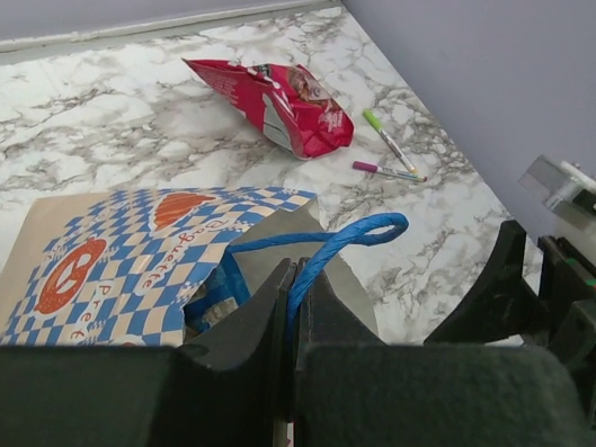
the purple pen located at <382, 170> ↔ the green pen located at <385, 139> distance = 72 mm.
depth at the purple pen located at <382, 170> = 721 mm.
Euclidean distance the spot at pixel <329, 204> to the spot at pixel <313, 276> = 539 mm.
the green pen located at <385, 139> camera distance = 759 mm.
farther object (the spot at pixel <313, 276> | the spot at pixel <99, 128>) = The spot at pixel <99, 128>.
the spot at pixel <71, 117> vs the spot at pixel <468, 118> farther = The spot at pixel <468, 118>.
farther object (the spot at pixel <133, 163> | the spot at pixel <329, 204>) = The spot at pixel <329, 204>.
the spot at pixel <427, 417> depth estimate = 30 mm.
